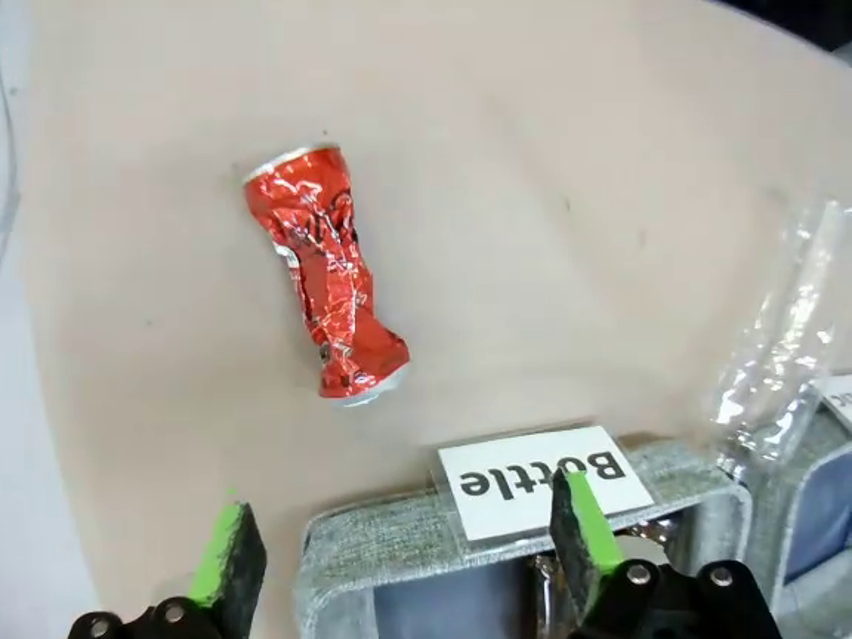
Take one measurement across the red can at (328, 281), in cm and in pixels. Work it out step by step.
True span ≈ 11.7 cm
Edge pixels: (286, 154), (368, 397)
Span in the image = sqrt((368 - 286)^2 + (397 - 154)^2) = 256 px
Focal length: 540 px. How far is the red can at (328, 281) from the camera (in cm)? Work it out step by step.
Depth = focal length * true span / span in the image = 540 * 11.7 / 256 = 24.7 cm
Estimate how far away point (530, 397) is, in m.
0.32
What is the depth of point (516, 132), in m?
0.28
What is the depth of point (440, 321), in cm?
30.1
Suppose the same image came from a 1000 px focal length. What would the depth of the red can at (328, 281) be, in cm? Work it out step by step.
Depth = focal length * true span / span in the image = 1000 * 11.7 / 256 = 45.7 cm
